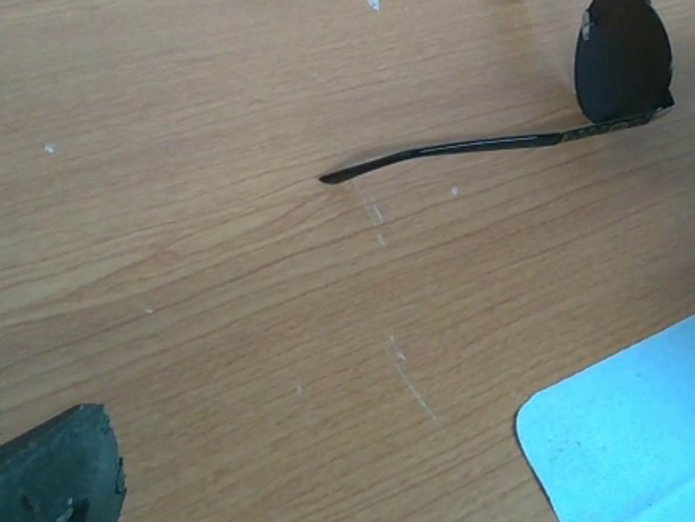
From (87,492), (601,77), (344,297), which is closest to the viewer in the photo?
(87,492)

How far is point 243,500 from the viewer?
21.0 centimetres

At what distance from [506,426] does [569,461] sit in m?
0.026

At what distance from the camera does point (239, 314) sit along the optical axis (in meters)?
0.234

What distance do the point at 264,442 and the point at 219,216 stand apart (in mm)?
86

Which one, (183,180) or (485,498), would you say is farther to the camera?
(183,180)

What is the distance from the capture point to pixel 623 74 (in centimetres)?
26.4

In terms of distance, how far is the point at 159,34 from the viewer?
277mm

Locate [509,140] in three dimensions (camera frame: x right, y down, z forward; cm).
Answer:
(7.3, -5.4, 27.6)

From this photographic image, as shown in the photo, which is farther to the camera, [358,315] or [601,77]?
[601,77]

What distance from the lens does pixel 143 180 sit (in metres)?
0.249

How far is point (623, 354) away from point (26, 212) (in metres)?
0.234

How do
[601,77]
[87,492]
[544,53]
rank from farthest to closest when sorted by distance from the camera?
1. [544,53]
2. [601,77]
3. [87,492]

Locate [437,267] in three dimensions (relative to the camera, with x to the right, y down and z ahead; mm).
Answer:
(36, 2, 250)

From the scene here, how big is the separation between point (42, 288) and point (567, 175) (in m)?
0.215

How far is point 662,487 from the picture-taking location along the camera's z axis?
225 millimetres

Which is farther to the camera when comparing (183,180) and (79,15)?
(79,15)

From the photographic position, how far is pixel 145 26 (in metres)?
0.277

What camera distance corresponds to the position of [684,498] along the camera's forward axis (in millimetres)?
225

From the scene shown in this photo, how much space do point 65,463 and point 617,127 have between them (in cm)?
22.9

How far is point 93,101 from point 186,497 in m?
0.158

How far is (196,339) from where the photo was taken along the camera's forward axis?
0.228 meters

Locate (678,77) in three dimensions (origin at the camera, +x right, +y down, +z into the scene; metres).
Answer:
(0.172, -0.095, 0.307)
